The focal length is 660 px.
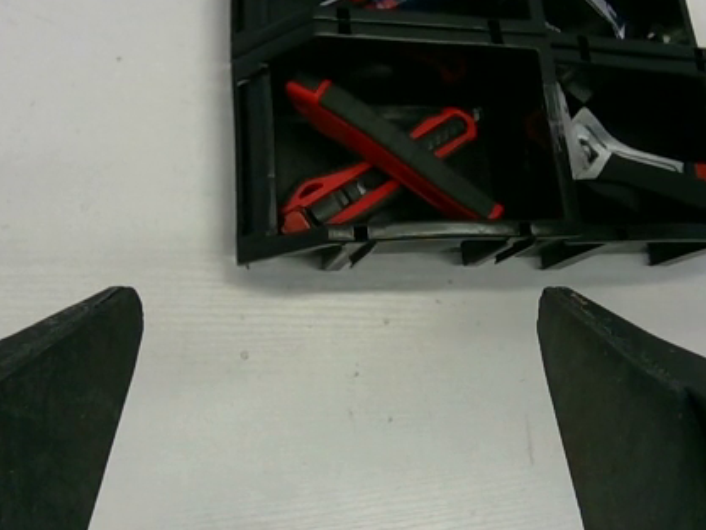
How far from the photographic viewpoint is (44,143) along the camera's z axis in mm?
360

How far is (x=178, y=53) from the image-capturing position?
1.290 ft

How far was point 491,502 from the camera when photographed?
38.9 centimetres

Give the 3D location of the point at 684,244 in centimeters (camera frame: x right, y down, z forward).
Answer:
(21.0, -1.3, 41.3)

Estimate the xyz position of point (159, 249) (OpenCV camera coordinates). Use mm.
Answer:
(-106, -9, 366)

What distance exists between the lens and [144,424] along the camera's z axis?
1.134 ft

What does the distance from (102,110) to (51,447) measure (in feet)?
0.992

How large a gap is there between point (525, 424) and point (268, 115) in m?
0.238

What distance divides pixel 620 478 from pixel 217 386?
0.281 m

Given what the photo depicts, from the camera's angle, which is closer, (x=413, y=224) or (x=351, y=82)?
(x=413, y=224)

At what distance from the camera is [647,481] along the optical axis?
0.095 meters

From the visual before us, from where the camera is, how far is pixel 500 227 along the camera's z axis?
336 mm

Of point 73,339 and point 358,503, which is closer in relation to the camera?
point 73,339

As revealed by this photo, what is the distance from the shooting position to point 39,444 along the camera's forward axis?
0.107 m

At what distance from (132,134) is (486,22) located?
210 mm

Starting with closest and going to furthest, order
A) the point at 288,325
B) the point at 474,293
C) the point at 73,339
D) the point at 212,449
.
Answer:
the point at 73,339 → the point at 212,449 → the point at 288,325 → the point at 474,293

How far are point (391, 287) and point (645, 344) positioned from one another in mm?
296

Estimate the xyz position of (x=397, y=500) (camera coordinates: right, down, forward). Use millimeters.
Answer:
(24, 130, 373)

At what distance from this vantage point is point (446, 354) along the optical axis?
400mm

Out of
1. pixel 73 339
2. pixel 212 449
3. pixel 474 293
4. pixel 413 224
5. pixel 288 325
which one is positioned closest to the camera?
pixel 73 339

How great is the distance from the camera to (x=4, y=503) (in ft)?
0.318

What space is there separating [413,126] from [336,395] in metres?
0.171

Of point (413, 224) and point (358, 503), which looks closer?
point (413, 224)
